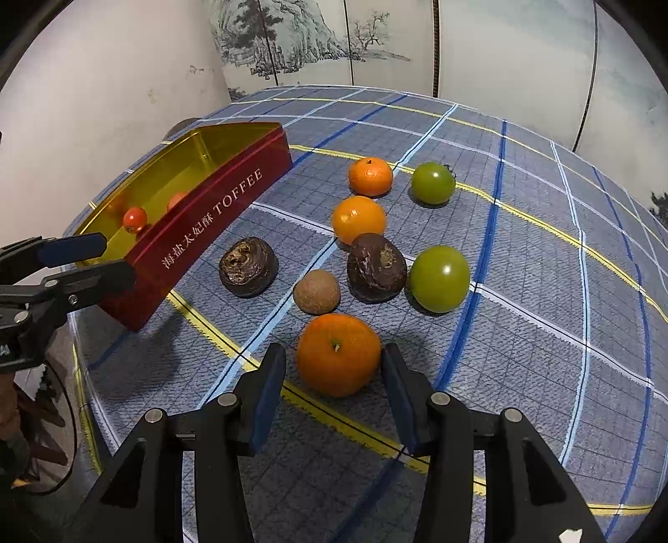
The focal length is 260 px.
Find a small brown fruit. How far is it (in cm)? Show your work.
Pixel: (316, 291)
Endpoints: (301, 310), (335, 277)
Apparent size = √((335 − 301)² + (310 − 277)²) = 47 px
True size ≈ 2.6 cm
Depth = focal length × true size / apparent size = 260 × 2.6 / 47 = 14.4 cm
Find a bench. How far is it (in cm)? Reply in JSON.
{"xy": [543, 293], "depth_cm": 13.9}
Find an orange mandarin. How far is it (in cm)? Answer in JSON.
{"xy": [338, 355], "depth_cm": 10.4}
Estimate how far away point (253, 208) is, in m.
0.221
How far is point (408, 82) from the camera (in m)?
0.682
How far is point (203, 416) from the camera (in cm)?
6.4
